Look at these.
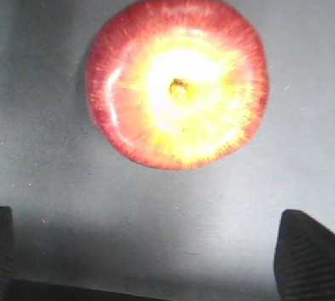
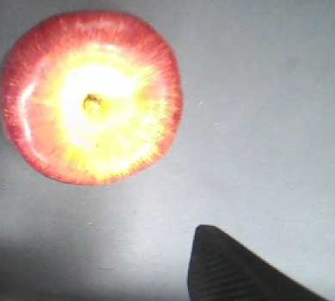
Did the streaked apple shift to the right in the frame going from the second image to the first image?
yes
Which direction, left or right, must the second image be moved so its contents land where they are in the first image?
right
